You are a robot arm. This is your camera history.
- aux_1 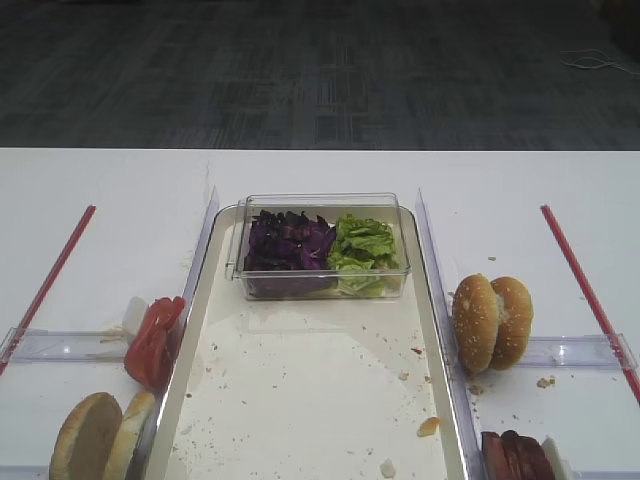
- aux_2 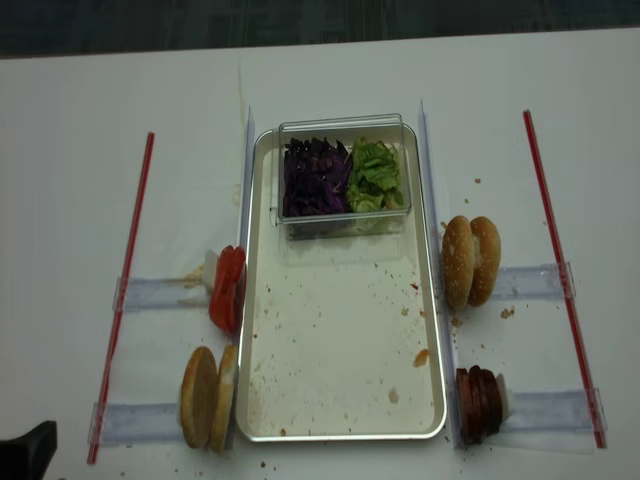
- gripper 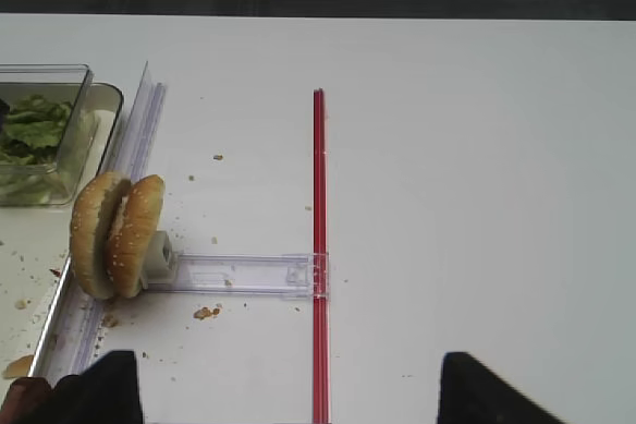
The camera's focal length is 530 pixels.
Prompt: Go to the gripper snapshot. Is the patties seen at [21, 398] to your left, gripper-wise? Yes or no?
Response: yes

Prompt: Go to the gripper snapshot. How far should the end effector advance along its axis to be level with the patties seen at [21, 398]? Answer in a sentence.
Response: Moving straight along its axis, the tool tip reaches the level of the patties seen at [21, 398] after 14.6cm.

